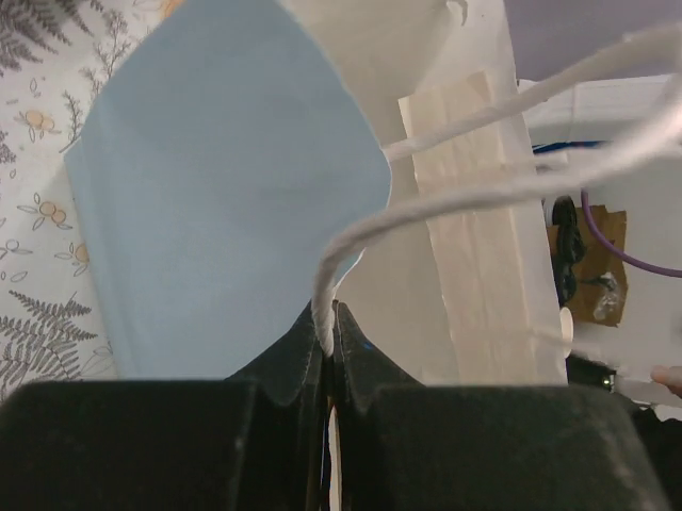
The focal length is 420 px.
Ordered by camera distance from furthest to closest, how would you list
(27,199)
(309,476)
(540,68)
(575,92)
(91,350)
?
(540,68)
(575,92)
(91,350)
(27,199)
(309,476)

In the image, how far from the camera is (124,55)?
31.9 cm

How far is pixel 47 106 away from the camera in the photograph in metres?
0.28

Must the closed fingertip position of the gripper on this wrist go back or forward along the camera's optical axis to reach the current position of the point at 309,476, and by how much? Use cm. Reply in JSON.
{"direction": "back", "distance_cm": 8.5}

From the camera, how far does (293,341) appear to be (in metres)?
0.10

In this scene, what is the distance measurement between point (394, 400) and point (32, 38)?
1.176 feet

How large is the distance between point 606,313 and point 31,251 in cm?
168.0

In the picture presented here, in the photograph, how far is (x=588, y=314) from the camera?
1466mm

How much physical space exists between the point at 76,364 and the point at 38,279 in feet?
0.21

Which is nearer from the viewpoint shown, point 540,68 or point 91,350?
point 91,350

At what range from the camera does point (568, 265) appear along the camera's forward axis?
0.75 meters

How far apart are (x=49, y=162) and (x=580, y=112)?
0.48 m

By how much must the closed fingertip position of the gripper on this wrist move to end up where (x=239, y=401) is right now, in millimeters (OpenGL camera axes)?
(-6, 7, 117)

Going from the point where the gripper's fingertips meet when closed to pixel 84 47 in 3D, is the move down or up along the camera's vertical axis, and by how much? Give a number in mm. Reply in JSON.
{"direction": "up", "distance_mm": 172}

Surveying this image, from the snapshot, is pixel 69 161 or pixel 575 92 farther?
pixel 575 92

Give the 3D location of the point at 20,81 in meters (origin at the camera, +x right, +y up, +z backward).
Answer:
(-0.206, 0.117, -0.272)

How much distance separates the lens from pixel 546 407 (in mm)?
32

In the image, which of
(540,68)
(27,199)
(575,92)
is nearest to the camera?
(27,199)

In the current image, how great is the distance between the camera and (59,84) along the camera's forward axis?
28.8 centimetres

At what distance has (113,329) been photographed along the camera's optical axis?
29.3 centimetres

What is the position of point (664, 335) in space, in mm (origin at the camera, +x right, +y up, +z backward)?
(1200, -277, -1493)

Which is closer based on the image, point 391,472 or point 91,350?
point 391,472

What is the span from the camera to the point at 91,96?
302mm

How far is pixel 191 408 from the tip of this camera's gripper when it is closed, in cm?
11.8

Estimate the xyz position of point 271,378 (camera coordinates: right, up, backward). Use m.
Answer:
(-0.012, -0.022, -0.078)

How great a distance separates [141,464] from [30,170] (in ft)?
1.04
